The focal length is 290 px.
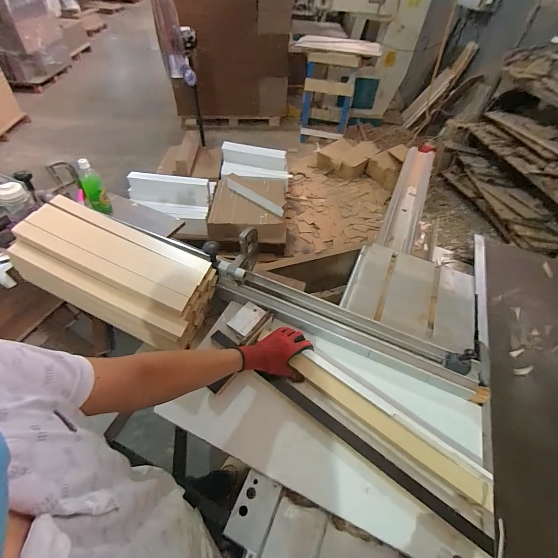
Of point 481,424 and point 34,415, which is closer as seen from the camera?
point 34,415

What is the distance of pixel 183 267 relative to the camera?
0.75 meters

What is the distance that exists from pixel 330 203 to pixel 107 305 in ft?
7.08

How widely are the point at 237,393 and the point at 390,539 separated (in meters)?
0.38

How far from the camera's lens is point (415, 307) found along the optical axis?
89.1 centimetres

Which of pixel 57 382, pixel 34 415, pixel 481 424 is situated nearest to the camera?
pixel 34 415

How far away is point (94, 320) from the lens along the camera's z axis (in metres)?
0.82

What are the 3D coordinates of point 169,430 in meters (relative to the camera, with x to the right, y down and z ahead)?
(-0.505, 0.701, 1.368)

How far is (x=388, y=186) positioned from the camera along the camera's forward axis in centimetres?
251.9

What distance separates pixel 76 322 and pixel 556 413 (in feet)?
4.13

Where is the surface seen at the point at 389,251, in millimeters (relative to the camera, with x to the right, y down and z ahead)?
(387, -97, 1027)

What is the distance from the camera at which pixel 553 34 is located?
1853 millimetres

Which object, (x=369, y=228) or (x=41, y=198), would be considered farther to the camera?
(x=369, y=228)

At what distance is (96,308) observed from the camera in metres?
0.75

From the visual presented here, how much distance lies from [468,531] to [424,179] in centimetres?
172.6

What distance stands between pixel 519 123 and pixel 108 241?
2.73 metres

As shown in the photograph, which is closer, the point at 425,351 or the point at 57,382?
the point at 57,382

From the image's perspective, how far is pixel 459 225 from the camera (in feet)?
7.95

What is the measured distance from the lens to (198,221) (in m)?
1.94

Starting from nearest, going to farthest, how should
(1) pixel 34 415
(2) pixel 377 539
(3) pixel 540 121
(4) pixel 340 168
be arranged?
1. (1) pixel 34 415
2. (2) pixel 377 539
3. (3) pixel 540 121
4. (4) pixel 340 168

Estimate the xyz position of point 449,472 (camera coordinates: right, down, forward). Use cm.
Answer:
(33.3, 37.7, 57.7)

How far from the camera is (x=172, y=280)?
72.1 centimetres

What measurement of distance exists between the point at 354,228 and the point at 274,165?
839 mm
